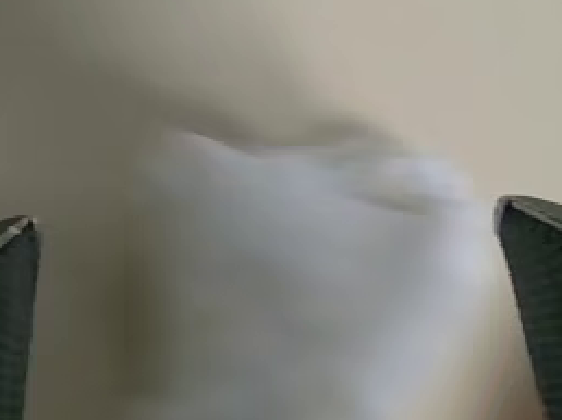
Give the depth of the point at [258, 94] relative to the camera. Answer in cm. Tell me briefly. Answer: In camera coordinates, the point at [258, 94] has a depth of 14.2 cm.
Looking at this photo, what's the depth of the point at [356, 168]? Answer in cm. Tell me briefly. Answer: The distance from the camera to the point at [356, 168] is 14.8 cm.
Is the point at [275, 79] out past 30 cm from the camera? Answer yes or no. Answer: no
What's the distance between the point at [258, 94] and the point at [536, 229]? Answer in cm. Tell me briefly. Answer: Measured in 3D, the distance from the point at [258, 94] to the point at [536, 229] is 5.9 cm.
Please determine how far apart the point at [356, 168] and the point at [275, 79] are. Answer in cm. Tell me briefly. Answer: The 3D distance between the point at [356, 168] and the point at [275, 79] comes to 2.0 cm.
